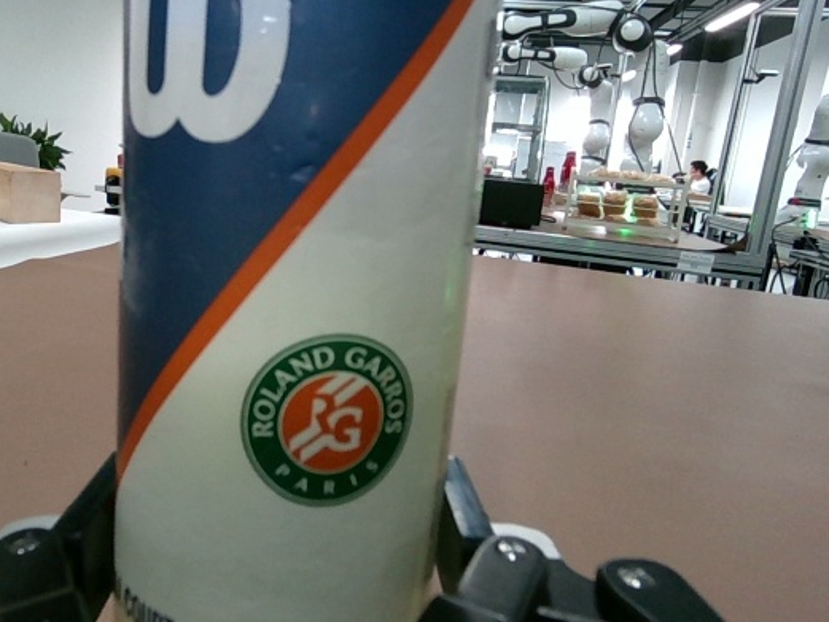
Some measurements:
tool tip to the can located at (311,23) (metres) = 0.124
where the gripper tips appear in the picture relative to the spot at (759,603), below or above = above
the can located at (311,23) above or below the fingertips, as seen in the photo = above
